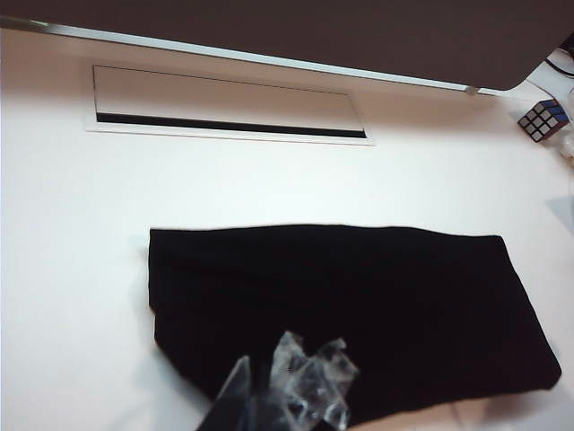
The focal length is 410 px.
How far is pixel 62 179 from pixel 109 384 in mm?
205

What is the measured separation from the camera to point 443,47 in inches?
26.21

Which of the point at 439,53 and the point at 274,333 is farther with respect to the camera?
the point at 439,53

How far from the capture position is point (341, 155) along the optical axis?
58.2 centimetres

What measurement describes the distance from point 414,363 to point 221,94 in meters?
0.411

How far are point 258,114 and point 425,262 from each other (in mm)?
296

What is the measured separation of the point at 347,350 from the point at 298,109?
35.1 centimetres

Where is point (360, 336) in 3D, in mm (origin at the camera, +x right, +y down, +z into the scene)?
(68, 123, 421)

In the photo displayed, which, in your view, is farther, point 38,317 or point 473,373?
point 473,373

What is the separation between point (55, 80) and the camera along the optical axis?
46.4 cm

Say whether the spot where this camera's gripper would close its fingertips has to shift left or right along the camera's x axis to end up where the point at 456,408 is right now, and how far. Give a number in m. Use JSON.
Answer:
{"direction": "right", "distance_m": 0.182}

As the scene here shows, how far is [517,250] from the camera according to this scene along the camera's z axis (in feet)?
2.023

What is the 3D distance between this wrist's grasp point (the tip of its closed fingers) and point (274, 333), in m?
0.300

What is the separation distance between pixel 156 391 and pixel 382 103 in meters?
0.554

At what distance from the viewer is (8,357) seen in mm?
312

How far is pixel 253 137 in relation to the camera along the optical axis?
535 millimetres

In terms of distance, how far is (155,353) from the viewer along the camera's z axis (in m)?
0.353

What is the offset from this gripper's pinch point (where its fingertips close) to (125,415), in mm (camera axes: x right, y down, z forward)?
(-124, 118, 226)

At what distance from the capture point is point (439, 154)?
67.4cm

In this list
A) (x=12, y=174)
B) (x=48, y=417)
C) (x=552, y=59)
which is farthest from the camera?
(x=552, y=59)

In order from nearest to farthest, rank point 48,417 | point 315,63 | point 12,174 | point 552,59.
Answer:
point 48,417, point 12,174, point 315,63, point 552,59

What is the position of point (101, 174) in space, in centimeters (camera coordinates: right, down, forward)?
(-20.0, -4.3, 42.3)

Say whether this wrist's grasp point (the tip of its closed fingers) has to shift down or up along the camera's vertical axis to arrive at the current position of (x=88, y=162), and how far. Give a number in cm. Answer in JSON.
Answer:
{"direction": "up", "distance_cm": 9.4}

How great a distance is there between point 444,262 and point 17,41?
0.581 m

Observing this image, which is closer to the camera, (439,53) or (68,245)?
(68,245)

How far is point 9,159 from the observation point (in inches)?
15.55

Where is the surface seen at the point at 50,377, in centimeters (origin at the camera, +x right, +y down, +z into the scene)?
(-18.9, 12.4, 31.6)
